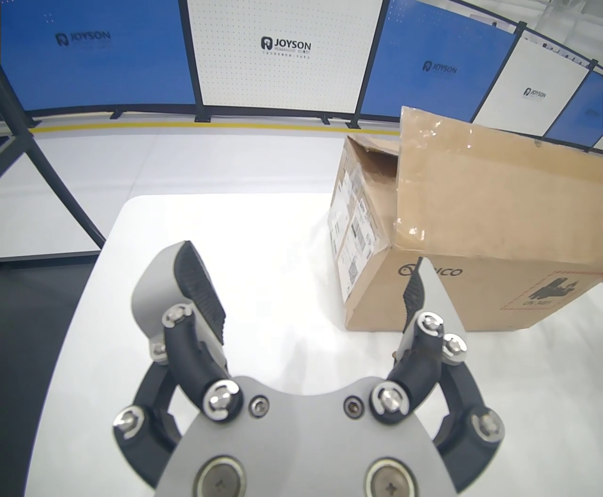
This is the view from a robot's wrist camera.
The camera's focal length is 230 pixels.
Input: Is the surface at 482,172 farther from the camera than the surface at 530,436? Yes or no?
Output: No.
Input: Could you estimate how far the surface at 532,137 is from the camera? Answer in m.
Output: The camera is 2.781 metres from the surface at 532,137.
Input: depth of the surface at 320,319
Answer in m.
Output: About 0.325 metres.
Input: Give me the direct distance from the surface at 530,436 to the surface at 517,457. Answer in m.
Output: About 0.037 metres apart.
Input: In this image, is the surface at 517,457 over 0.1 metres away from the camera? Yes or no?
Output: Yes.
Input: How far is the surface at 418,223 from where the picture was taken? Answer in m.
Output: Estimated at 0.189 metres.
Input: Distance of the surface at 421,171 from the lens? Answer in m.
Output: Around 0.200 metres.
